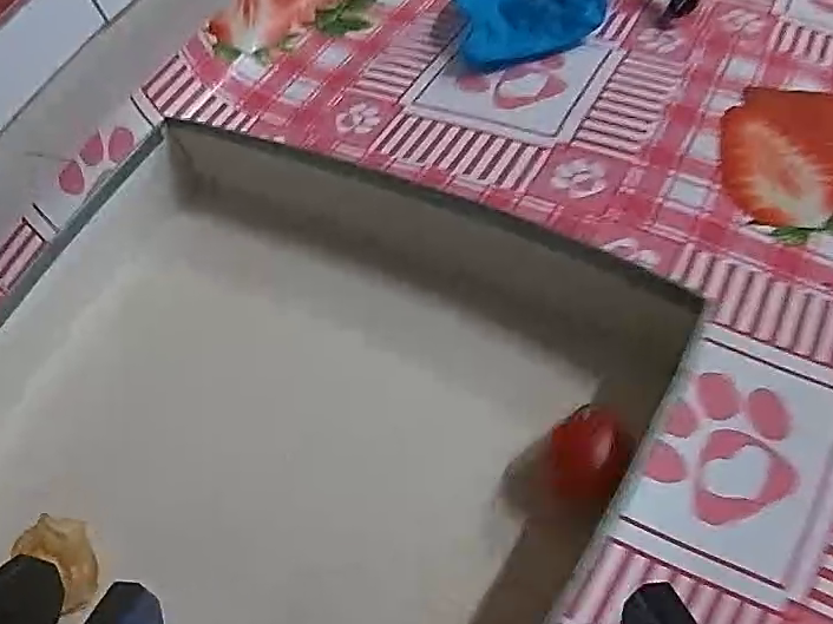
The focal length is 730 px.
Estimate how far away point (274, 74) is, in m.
0.306
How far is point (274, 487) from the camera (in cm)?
20.9
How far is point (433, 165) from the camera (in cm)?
26.0
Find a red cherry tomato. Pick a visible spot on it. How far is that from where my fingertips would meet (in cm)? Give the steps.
Where the fingertips would meet: pixel (397, 598), depth ~ 12.9 cm
Red cherry tomato: pixel (589, 451), depth ~ 17.6 cm
Forward = object depth - fingertip depth = 17.6 - 12.9 = 4.7 cm
Right of the fingertips ~ 4.8 cm
Down from the fingertips ~ -2.3 cm
Distance = sqrt(forward**2 + right**2 + down**2) = sqrt(4.7**2 + 4.8**2 + (-2.3)**2) = 7.1 cm
